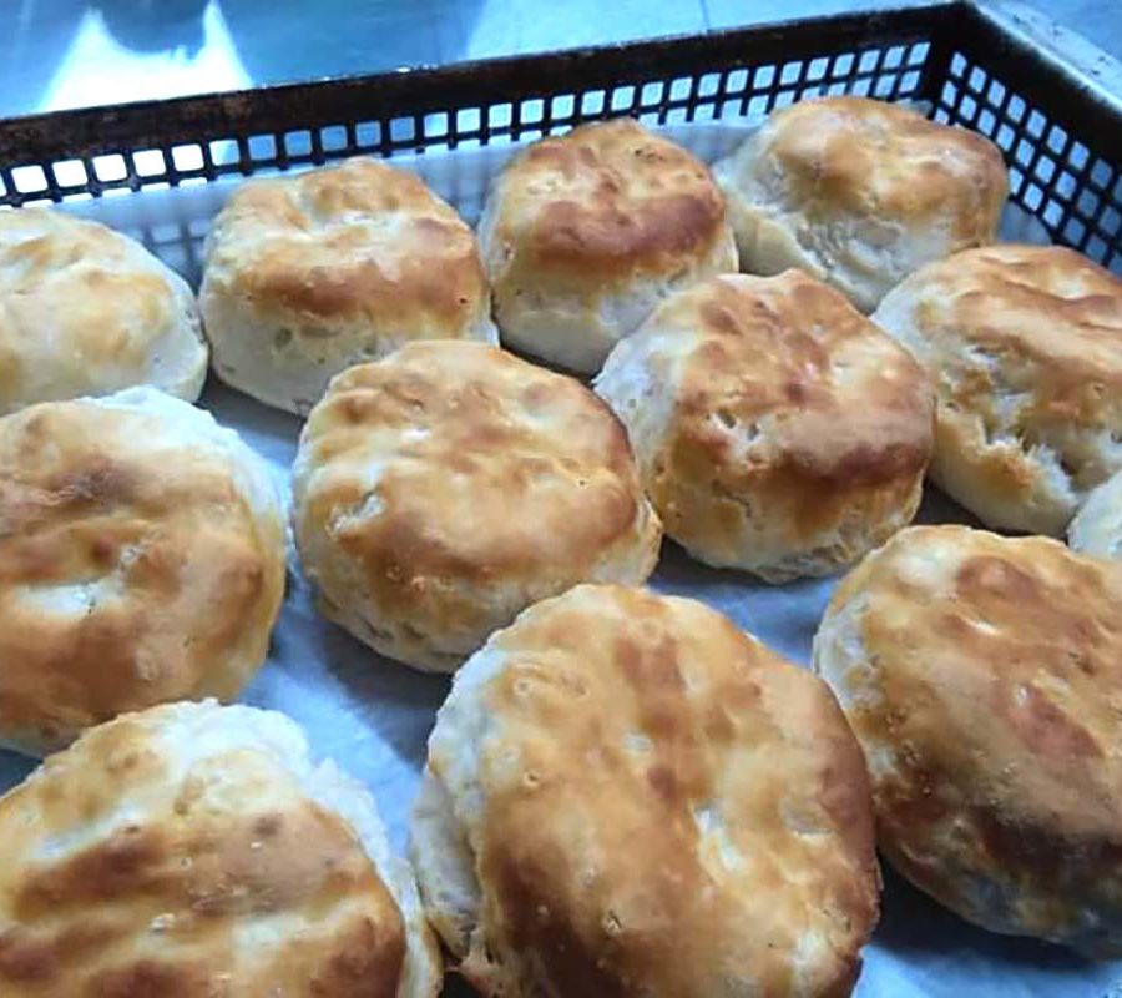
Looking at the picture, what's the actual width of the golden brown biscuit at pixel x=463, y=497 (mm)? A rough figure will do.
73 mm
